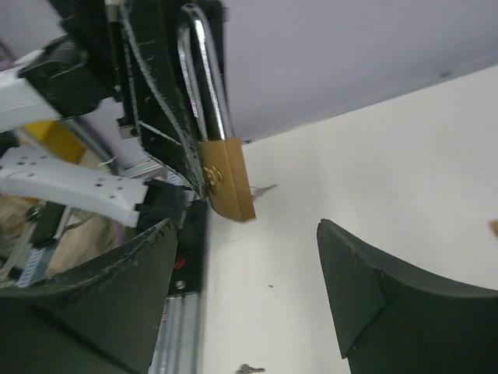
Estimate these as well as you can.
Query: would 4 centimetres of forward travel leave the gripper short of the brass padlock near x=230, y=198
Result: Nope
